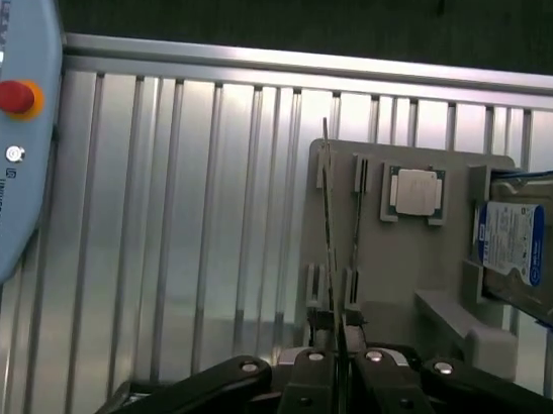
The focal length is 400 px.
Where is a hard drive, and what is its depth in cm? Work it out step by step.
Location: (541, 254)
Edges: (535, 317), (544, 174)
Apparent span = √((544 − 535)² + (317 − 174)²) = 143 px
Real span ≈ 10.3 cm
Distance from the camera = focal length × real span ÷ apparent span = 400 × 10.3 ÷ 143 = 28.8 cm
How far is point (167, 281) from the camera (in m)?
0.391
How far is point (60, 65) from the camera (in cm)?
37.4
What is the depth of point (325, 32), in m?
1.252
